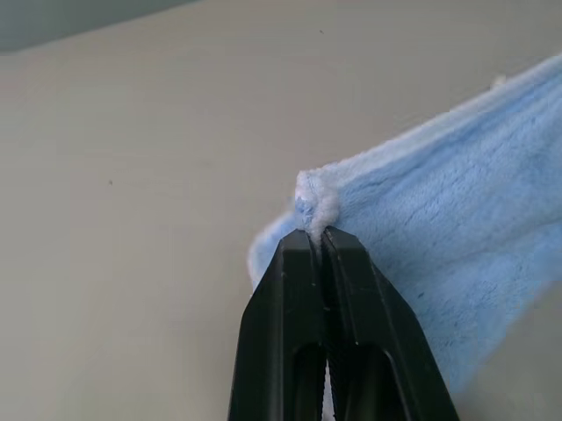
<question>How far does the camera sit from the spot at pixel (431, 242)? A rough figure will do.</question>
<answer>116 mm</answer>
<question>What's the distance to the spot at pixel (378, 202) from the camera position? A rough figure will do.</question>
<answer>112 mm</answer>
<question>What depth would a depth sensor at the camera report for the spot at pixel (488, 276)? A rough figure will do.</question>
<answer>118 mm</answer>
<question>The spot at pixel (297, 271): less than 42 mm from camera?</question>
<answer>no</answer>
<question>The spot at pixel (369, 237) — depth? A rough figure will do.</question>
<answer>110 mm</answer>
